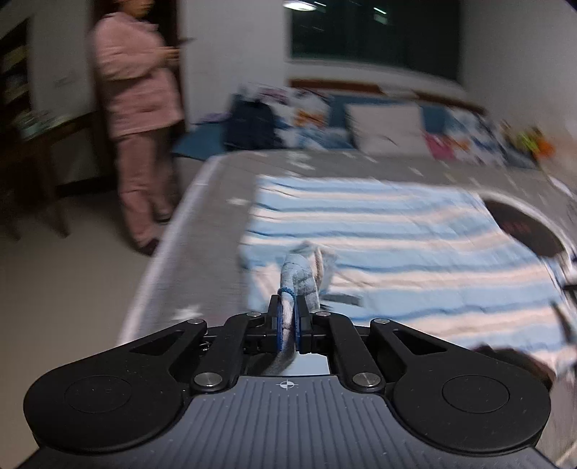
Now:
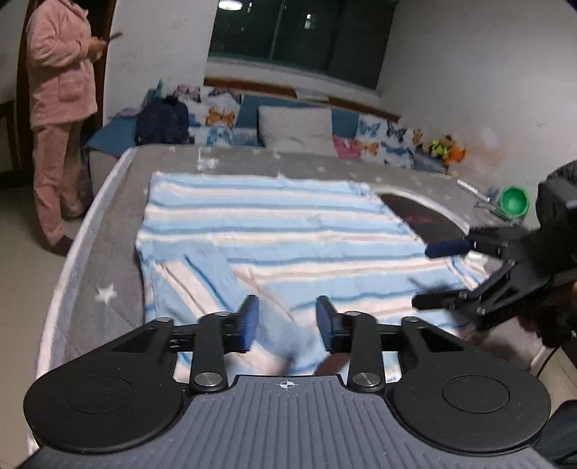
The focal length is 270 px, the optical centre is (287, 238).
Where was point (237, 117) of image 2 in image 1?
[326, 117]
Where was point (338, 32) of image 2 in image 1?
[412, 24]
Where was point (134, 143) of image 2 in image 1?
[221, 148]
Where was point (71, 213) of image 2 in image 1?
[162, 216]
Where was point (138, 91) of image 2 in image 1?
[219, 96]
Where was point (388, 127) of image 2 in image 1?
[477, 121]
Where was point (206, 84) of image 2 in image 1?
[288, 85]
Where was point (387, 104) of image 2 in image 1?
[471, 95]
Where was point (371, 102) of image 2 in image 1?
[456, 94]
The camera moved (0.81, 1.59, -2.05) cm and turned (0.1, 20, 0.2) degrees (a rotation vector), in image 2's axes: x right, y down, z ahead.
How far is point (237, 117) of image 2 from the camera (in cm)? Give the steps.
Same point in image 1: (326, 117)
Lens distortion: too large to triangulate
Depth by eye ≈ 177.0 cm
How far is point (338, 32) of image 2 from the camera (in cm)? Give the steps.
Same point in image 1: (412, 24)
Lens distortion: too large to triangulate
Depth by eye ≈ 233.8 cm
